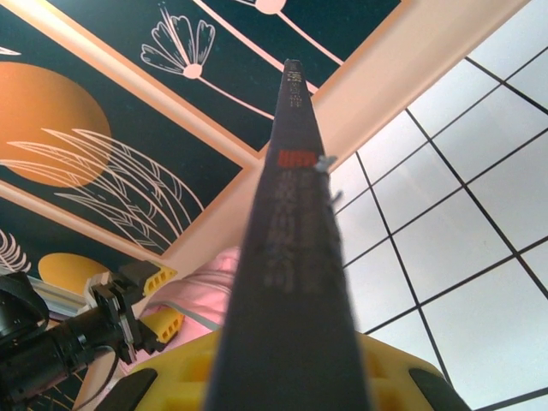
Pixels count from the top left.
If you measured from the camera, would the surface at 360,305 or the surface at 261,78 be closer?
surface at 360,305
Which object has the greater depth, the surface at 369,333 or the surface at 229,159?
surface at 229,159
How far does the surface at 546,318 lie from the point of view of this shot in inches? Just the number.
10.0
